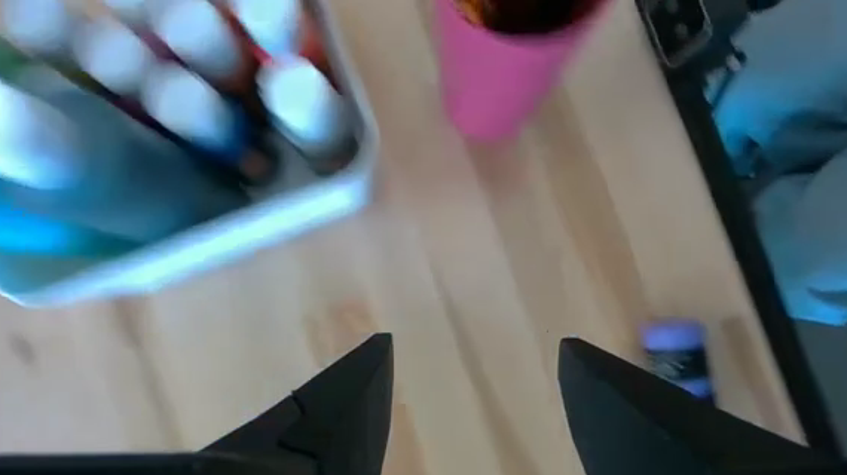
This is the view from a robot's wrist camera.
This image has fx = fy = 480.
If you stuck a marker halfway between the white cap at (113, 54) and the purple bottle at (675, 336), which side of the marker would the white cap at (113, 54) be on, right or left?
left
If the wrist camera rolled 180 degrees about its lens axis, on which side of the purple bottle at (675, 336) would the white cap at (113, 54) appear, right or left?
right
